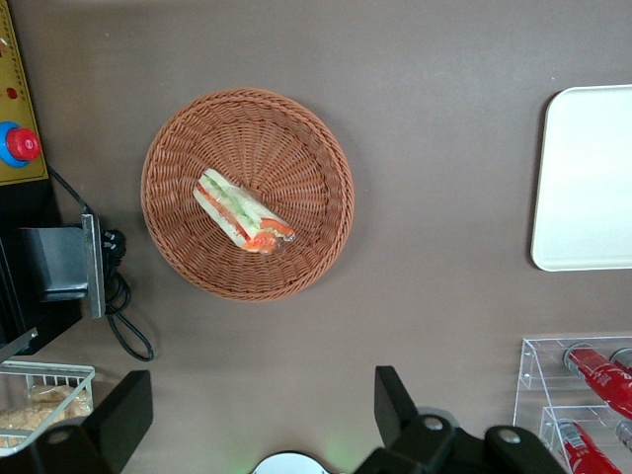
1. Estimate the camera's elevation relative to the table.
56.7cm.
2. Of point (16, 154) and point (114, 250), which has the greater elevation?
Point (16, 154).
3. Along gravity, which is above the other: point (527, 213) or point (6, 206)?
Point (6, 206).
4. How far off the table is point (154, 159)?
5.0cm.
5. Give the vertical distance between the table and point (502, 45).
0.0cm.
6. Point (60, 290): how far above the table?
5.7cm.
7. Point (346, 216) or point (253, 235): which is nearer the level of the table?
Point (346, 216).
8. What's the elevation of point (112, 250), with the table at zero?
2.7cm.
